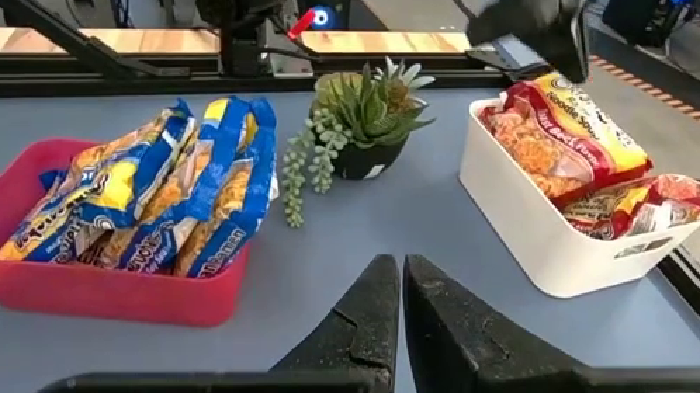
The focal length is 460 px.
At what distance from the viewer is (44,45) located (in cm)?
58.3

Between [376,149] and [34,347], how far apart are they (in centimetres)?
30.0

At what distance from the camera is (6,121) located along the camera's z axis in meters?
0.487

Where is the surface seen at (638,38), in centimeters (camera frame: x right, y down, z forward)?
(185.3, -101.3, 285.9)

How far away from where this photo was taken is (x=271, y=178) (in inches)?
11.34

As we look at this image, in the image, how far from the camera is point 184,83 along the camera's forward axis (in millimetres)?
550

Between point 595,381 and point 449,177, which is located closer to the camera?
point 595,381

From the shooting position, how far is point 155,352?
1.042 ft

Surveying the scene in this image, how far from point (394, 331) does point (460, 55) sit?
2.164ft

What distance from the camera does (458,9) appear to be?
298.0 centimetres

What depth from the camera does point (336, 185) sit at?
1.514 feet

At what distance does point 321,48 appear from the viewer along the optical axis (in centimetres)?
67.9

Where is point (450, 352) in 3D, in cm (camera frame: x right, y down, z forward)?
(1.5, 2.3, 6.7)

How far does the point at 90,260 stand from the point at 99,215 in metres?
0.065

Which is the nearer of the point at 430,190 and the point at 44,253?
the point at 44,253

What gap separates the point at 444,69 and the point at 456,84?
0.038 m

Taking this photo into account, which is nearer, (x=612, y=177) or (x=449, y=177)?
(x=612, y=177)

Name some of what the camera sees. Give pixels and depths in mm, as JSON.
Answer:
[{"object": "white bin", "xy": [553, 243], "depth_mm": 350}, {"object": "red tray", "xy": [3, 272], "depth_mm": 292}]
